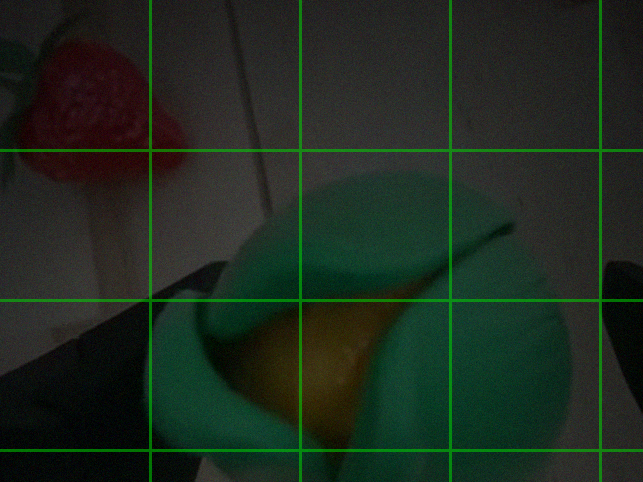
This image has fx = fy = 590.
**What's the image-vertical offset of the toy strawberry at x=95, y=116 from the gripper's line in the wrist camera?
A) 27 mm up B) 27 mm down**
A

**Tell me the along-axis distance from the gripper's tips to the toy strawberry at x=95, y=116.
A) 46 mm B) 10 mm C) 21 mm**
C

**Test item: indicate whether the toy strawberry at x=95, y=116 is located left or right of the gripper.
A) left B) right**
A

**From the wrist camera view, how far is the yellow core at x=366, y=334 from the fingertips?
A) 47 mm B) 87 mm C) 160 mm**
A

